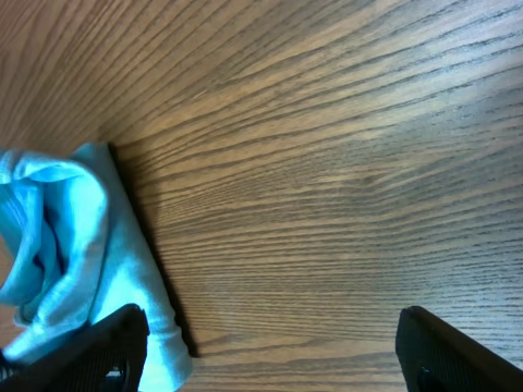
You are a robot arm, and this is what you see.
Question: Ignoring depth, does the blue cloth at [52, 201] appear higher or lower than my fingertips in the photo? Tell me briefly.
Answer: The blue cloth at [52, 201] is higher in the photo.

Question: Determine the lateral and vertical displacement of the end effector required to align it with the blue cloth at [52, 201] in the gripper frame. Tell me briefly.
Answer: Shift 16.3cm to the left and 4.2cm down.

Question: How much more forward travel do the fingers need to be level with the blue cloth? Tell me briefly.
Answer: 16.2cm along the approach axis.

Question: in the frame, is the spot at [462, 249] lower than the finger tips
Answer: No.

